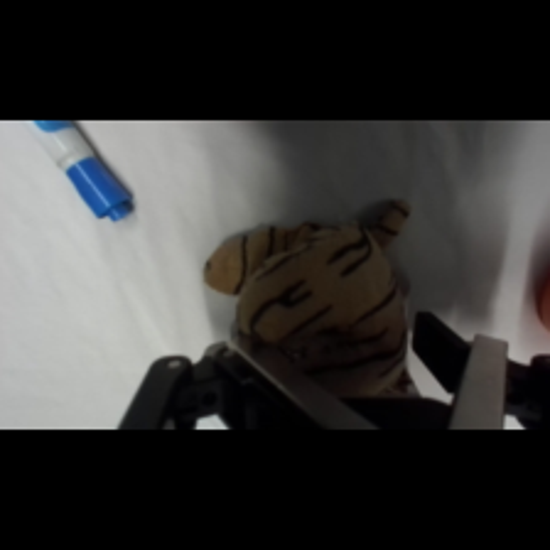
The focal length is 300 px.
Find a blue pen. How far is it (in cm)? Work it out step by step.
Pixel: (65, 141)
Edge pixels: (68, 175), (92, 155)
Apparent size = √((92 − 68)² + (175 − 155)²) = 31 px
Actual size ≈ 1.4 cm
Depth = focal length × actual size ÷ apparent size = 300 × 1.4 ÷ 31 = 13.5 cm
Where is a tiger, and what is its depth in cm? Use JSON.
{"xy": [330, 300], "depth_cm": 10.9}
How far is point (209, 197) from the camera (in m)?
0.150
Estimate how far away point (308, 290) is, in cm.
10.8
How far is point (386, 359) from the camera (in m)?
0.115
